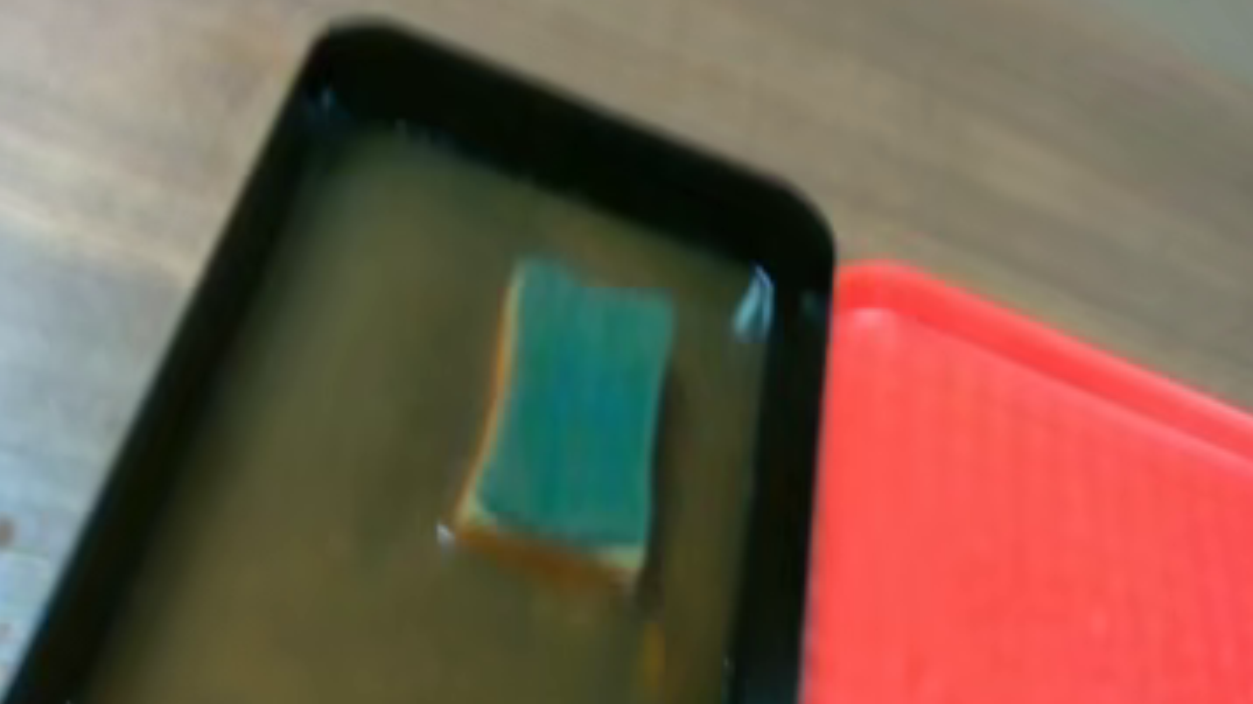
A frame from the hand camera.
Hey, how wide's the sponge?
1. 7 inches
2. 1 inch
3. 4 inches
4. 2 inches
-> 4
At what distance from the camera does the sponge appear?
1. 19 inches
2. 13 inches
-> 2
